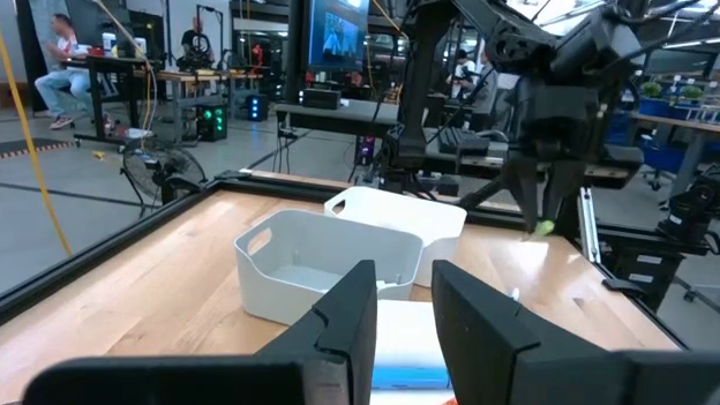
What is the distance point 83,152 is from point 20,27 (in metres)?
1.481

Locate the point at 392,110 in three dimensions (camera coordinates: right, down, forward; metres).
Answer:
(0.109, -0.304, 1.237)

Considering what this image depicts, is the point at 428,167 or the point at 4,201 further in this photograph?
the point at 4,201

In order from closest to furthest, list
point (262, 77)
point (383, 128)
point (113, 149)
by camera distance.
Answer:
point (383, 128) < point (113, 149) < point (262, 77)

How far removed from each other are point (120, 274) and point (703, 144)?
15.534 feet

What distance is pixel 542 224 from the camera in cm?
36.6

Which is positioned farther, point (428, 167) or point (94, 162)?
point (94, 162)

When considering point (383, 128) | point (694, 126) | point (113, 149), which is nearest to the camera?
point (383, 128)

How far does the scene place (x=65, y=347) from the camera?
0.337 meters

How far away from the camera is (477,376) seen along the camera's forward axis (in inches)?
2.85

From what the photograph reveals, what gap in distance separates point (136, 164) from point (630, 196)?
4.485 meters

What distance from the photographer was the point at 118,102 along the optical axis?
147.63 inches

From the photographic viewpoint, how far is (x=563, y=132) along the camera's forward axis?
369mm

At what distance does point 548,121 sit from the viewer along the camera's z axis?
0.360 meters

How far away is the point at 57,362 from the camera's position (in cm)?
32.1

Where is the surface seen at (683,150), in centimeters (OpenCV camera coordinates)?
(335.8, -53.9, 379.3)

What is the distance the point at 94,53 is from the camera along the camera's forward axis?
137.89 inches

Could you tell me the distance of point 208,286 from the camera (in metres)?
0.450

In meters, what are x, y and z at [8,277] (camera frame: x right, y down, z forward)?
(-1.599, 0.342, 1.702)

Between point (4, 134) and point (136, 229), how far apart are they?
4.375 metres

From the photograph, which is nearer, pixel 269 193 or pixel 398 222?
pixel 398 222

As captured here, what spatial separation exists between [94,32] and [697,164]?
5916 millimetres
